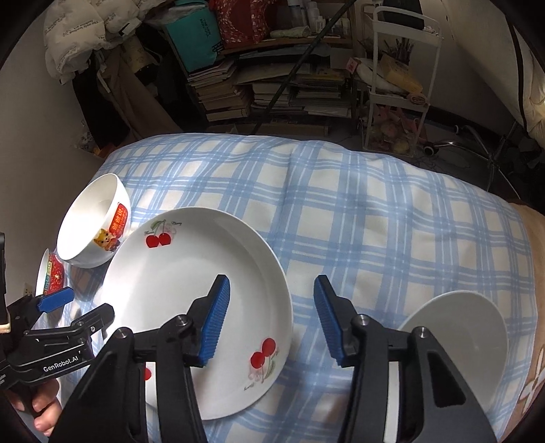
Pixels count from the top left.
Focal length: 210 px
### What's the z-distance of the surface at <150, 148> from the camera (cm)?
32.8

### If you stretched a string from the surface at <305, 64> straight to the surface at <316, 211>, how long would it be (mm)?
759

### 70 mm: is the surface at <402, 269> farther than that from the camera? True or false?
True

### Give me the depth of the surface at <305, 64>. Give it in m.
0.630

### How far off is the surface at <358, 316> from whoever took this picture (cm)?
7.5

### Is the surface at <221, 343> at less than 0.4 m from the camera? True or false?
True

